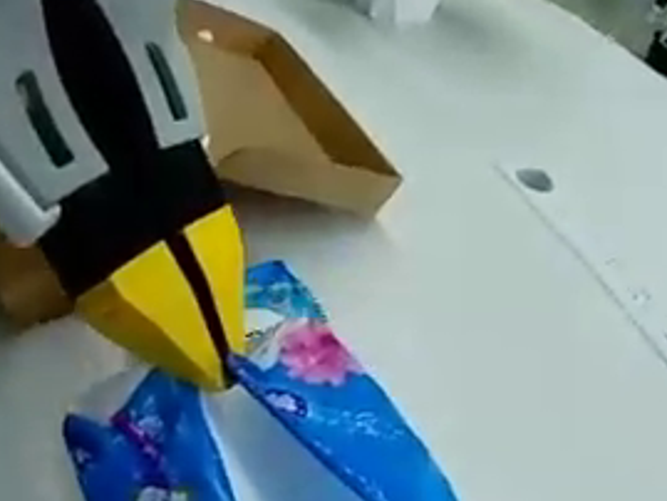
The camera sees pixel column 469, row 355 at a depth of 34.8 centimeters.
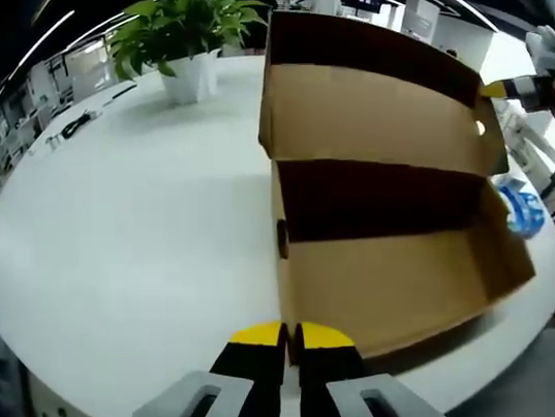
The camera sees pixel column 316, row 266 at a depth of 19.9 centimeters.
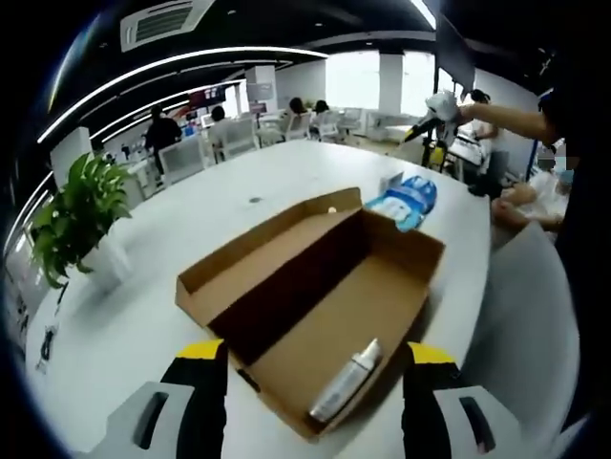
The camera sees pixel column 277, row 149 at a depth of 101.0 centimeters.
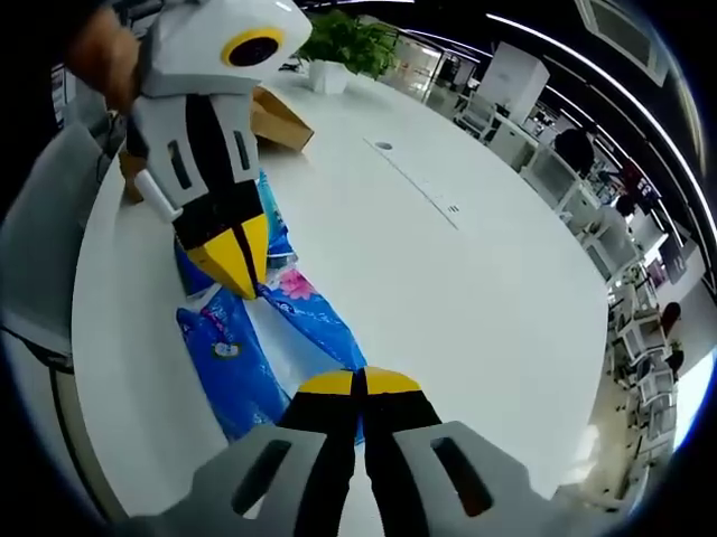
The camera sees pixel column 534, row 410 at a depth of 19.7 centimeters.
